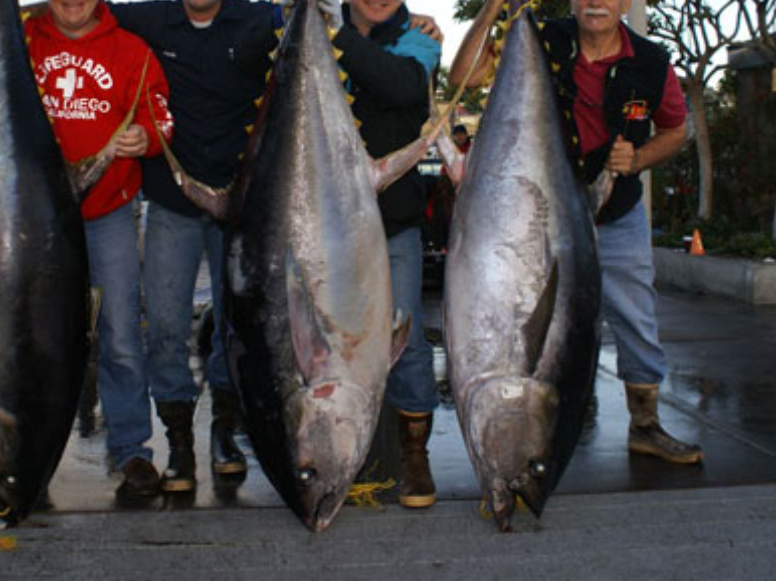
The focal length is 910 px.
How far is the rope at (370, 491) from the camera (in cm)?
290.2
